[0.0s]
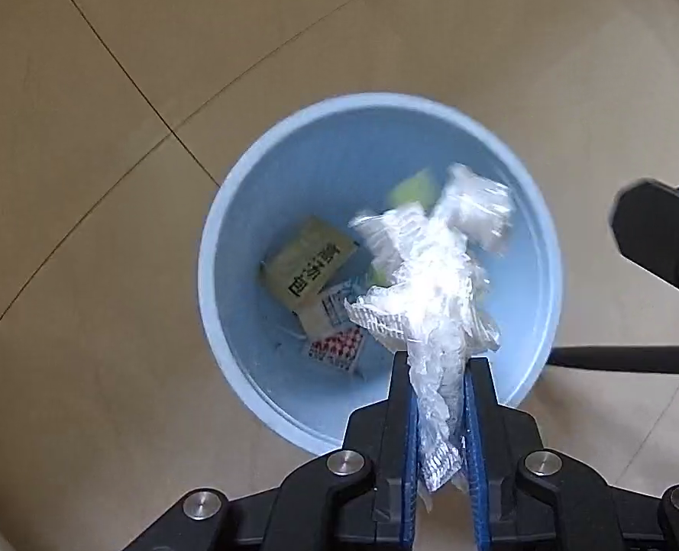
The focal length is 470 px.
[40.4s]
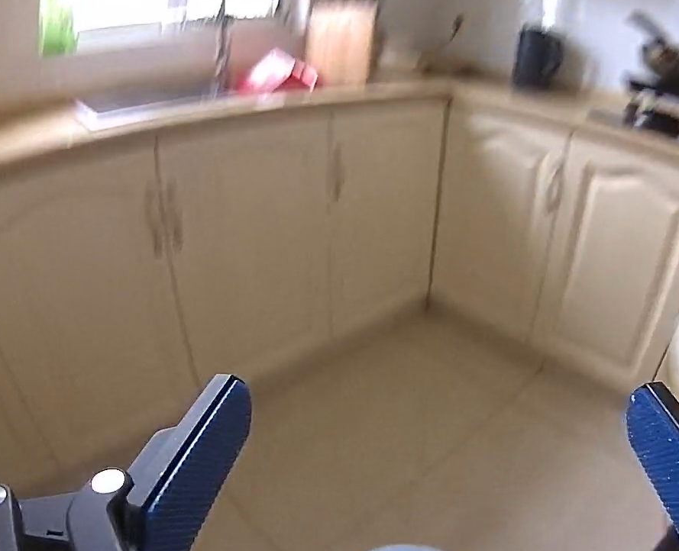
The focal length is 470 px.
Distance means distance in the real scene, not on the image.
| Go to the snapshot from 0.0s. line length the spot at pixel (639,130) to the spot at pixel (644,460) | 0.545 m |
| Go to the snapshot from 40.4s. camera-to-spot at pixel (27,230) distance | 0.769 m |
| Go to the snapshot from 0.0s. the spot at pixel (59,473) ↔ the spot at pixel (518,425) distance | 0.638 m |
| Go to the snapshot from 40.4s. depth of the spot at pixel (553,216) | 1.174 m |
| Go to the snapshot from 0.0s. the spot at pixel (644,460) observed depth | 0.606 m |
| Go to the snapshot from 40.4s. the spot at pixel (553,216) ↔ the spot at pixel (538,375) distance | 0.423 m |
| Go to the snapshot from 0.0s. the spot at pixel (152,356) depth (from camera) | 0.549 m |
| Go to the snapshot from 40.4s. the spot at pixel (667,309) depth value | 0.979 m |
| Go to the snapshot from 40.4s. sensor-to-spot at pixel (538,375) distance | 1.059 m |
